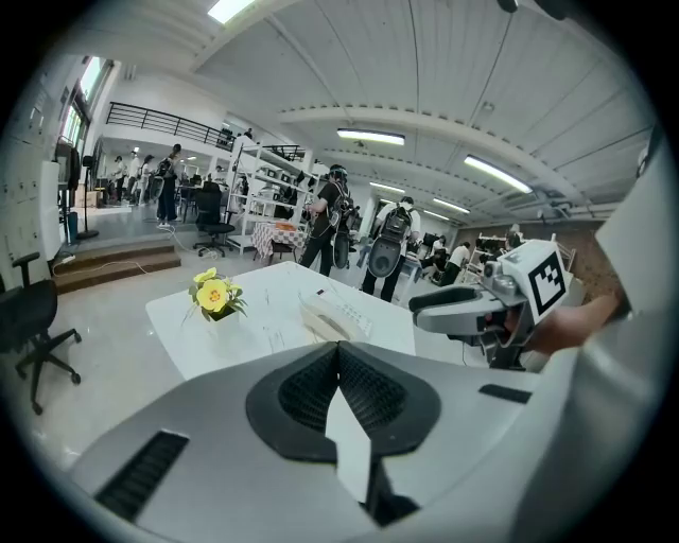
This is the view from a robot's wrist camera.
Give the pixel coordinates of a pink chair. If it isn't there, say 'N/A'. N/A
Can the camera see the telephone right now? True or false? True
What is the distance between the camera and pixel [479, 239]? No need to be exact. About 3.7 m
